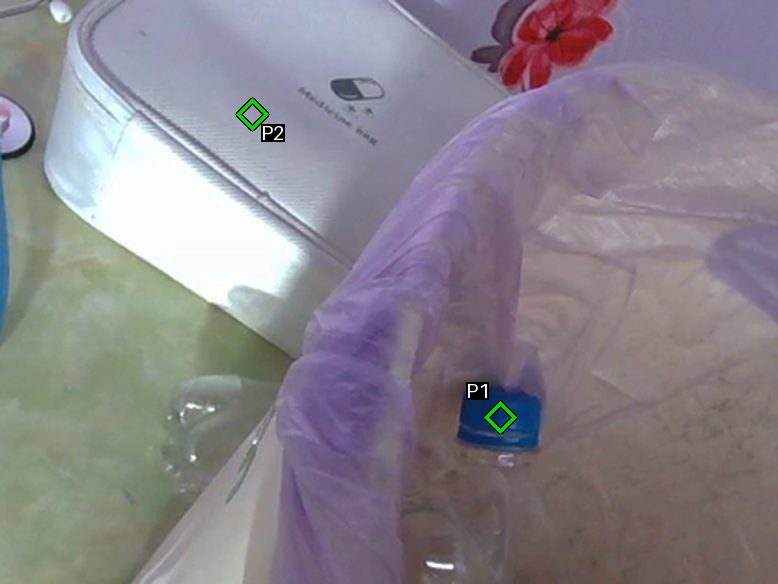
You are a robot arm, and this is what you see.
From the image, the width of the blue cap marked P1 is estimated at 0.031 metres.
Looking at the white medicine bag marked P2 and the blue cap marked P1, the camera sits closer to the blue cap.
